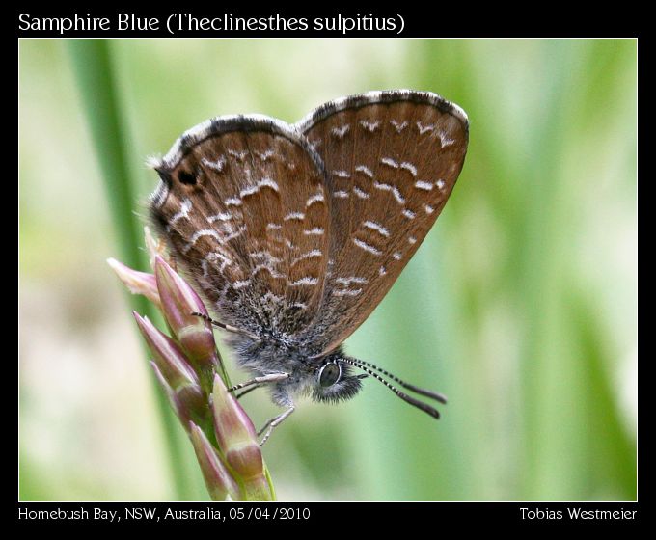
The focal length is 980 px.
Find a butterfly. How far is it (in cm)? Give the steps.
Position in the image: (309, 229)
Edge pixels: (233, 388), (396, 90)
Apparent size = √((396 − 233)² + (388 − 90)²) = 340 px
Real size ≈ 1.4 cm
Depth = focal length × real size / apparent size = 980 × 1.4 / 340 = 4.0 cm
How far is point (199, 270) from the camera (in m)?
0.04
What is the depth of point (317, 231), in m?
0.04
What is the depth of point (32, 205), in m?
0.06
